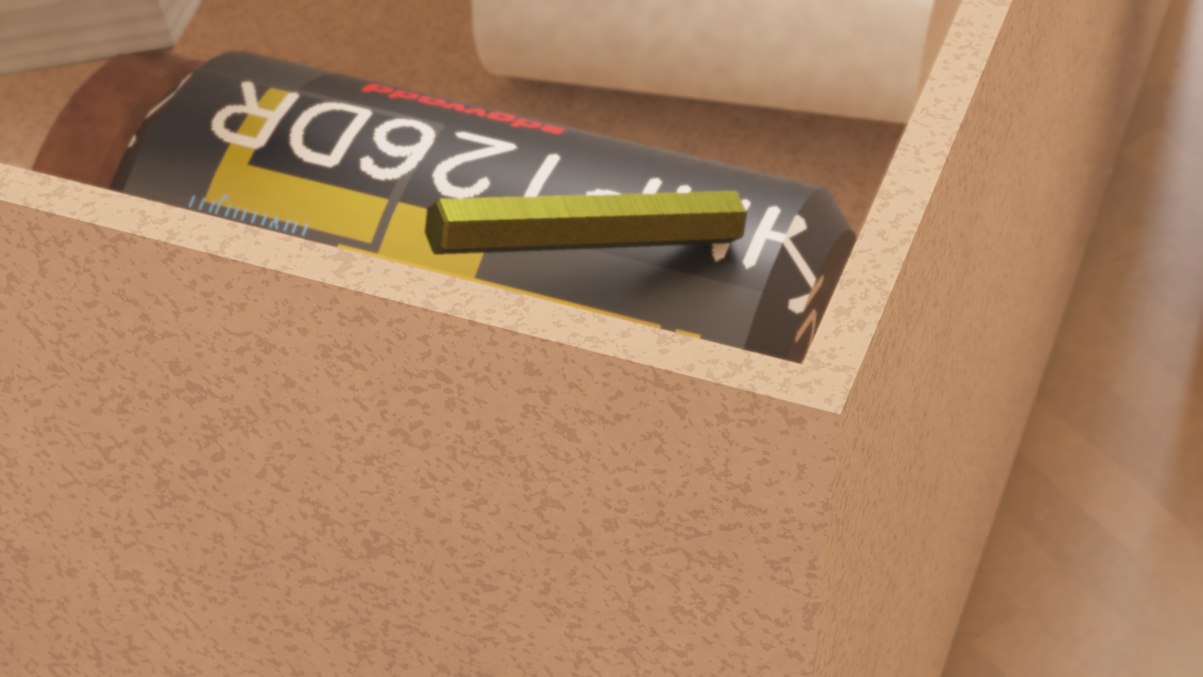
Find the distance between point x=118, y=67 and the camera. I need it in m. -> About 0.465 meters
What's the distance from my viewpoint to point x=131, y=122 in m? -> About 0.454 meters
dist point x=118, y=67 to point x=131, y=122 in m? -> About 0.016 meters
Point x=710, y=116 — depth in m? -> About 0.583 meters
In this image, which is closer: point x=178, y=495 or point x=1152, y=378? -> Point x=178, y=495
am i right that point x=1083, y=529 is further from camera than point x=150, y=477
(Y/N) -> Y
